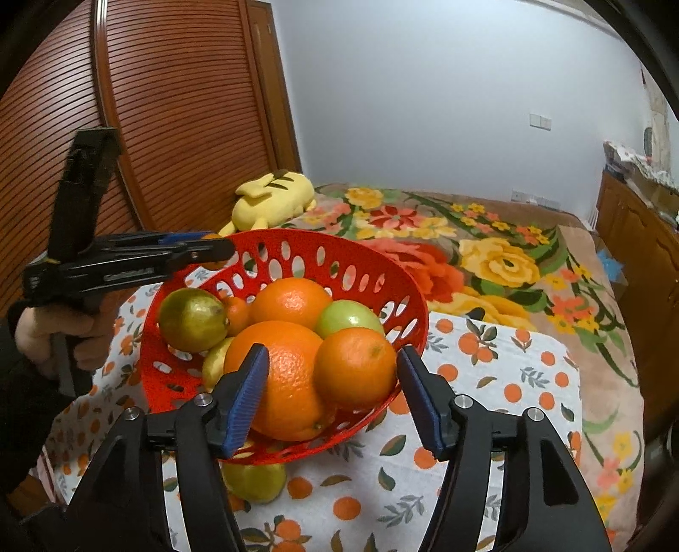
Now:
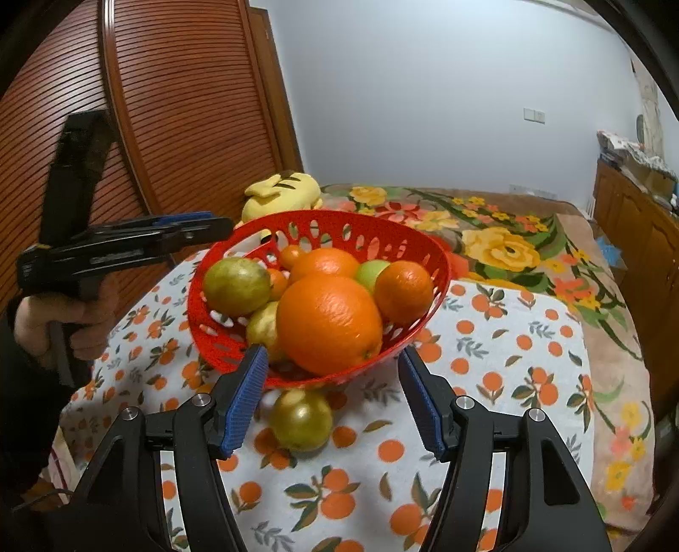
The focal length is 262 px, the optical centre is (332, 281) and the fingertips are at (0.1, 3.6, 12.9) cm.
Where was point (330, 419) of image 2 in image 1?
[281, 474]
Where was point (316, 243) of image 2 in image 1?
[287, 266]
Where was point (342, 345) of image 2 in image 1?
[283, 419]
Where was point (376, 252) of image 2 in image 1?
[352, 280]
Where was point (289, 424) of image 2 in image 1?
[240, 477]
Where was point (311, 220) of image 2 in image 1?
[282, 240]
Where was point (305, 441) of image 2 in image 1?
[256, 494]
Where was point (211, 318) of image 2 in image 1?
[167, 352]
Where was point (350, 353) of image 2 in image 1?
[293, 426]
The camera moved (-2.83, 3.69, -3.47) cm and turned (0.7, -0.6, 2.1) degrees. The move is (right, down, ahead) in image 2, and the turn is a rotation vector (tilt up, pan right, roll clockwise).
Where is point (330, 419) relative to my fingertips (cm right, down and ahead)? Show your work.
Match in image 1: (281, 474)
Lens distortion: too large to triangulate
Estimated depth ≈ 18.0 cm
Right of the camera ≈ -0.1 cm
Down from the camera ≈ 10.5 cm
From the fingertips = (right, down, depth) - fingertips = (-0.1, 10.5, 18.0) - (0.1, 3.6, 12.9) = (-0.2, 6.9, 5.1) cm
Would the fingertips close on that exact spot? no
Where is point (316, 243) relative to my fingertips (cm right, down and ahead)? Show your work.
Match in image 1: (287, 266)
Lens distortion: small
Corrected for the turn = (287, 266) rotated by (-0.7, 0.6, -2.1) degrees = (289, 271)
Parallax in y = 271 - 243 = 28 px
Pixels from centre = 271 - 281 = -10 px
Depth = (focal length * move down - pixels from centre * move ahead) / parallax = (262 * 3.69 - (-10) * (-3.47)) / 28 = (966.78 - 34.7) / 28 = 932.08 / 28 = 33.3 cm
Right of the camera = (x - centre x) * depth / focal length = (316 - 332) * 33.3 / 262 = -2.0 cm
Down from the camera = (y - centre y) * depth / focal length = (243 - 281) * 33.3 / 262 = -4.8 cm
From the fingertips = (right, down, depth) - fingertips = (-2.0, -4.8, 33.3) - (0.1, 3.6, 12.9) = (-2.1, -8.4, 20.4) cm
Would the fingertips close on that exact spot? no
